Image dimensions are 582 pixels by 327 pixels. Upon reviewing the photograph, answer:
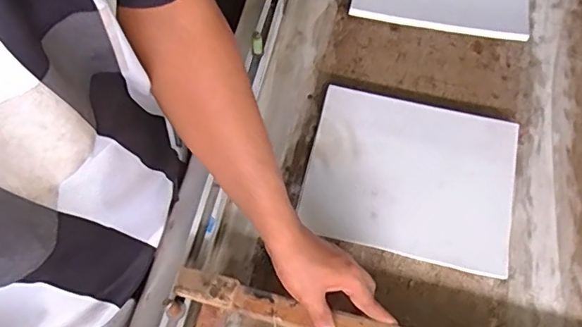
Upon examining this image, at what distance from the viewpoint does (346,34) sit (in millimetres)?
794

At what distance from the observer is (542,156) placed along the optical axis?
71.3 centimetres

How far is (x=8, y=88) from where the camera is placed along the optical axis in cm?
29.6

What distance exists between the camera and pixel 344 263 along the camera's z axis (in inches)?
21.60

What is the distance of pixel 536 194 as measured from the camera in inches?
27.21

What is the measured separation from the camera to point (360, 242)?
0.66m

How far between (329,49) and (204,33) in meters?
0.36

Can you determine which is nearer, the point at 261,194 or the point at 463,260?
the point at 261,194

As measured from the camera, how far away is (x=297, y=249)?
0.53 m

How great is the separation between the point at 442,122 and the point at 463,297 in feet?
0.76

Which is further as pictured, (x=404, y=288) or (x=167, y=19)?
(x=404, y=288)

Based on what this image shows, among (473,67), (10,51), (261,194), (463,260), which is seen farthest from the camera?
(473,67)

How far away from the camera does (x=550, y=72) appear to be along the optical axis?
2.491 feet

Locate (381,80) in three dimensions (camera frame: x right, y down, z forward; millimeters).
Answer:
(132, -121, 759)

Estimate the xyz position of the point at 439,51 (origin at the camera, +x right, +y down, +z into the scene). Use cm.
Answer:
(22.3, -16.8, 78.3)

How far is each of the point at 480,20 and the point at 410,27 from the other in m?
0.10

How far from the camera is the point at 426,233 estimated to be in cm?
65.3

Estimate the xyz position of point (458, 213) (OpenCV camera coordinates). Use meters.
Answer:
(0.212, 0.063, 0.658)

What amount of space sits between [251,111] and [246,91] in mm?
21

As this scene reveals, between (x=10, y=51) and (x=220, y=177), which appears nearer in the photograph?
(x=10, y=51)

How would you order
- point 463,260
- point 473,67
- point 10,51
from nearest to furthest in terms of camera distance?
point 10,51, point 463,260, point 473,67

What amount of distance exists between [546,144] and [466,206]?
0.16 meters

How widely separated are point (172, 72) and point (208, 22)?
0.174ft
